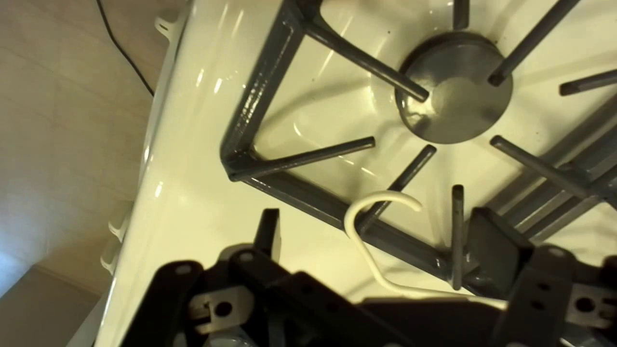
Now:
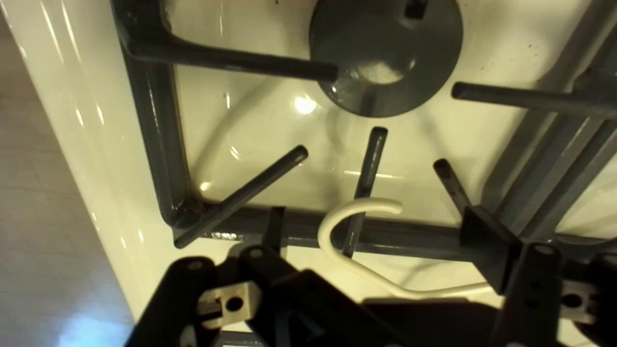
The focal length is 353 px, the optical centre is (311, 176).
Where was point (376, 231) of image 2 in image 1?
[379, 227]
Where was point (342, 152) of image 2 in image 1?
[376, 156]
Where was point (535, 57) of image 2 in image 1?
[537, 141]
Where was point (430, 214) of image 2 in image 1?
[418, 229]
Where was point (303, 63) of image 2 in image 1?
[406, 82]
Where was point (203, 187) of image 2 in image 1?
[257, 145]
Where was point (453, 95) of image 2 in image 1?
[490, 143]
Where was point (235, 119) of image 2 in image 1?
[311, 101]
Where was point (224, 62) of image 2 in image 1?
[355, 60]
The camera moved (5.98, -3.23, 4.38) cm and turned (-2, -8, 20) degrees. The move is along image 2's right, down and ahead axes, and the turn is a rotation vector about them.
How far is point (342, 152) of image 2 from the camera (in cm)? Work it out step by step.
In image 1: (376, 156)
Lens distortion: small
Without the rotation = (376, 156) rotated by (2, 8, -20) degrees = (414, 112)
Shift in x = 414 − 342 = 72 px
Pixels from centre = 414 − 311 = 103 px
Depth = (focal length × move right − pixels from centre × move ahead) / shift = (353 × 5.98 − 103 × 4.38) / 72 = (2110.94 − 451.14) / 72 = 1659.8 / 72 = 23.1 cm
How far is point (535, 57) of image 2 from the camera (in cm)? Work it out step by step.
In image 1: (537, 141)
Lens distortion: small
Without the rotation = (537, 141) rotated by (2, 8, -20) degrees = (583, 31)
Shift in x = 583 − 535 = 48 px
Pixels from centre = 583 − 311 = 272 px
Depth = (focal length × move right − pixels from centre × move ahead) / shift = (353 × 5.98 − 272 × 4.38) / 48 = (2110.94 − 1191.36) / 48 = 919.58 / 48 = 19.2 cm
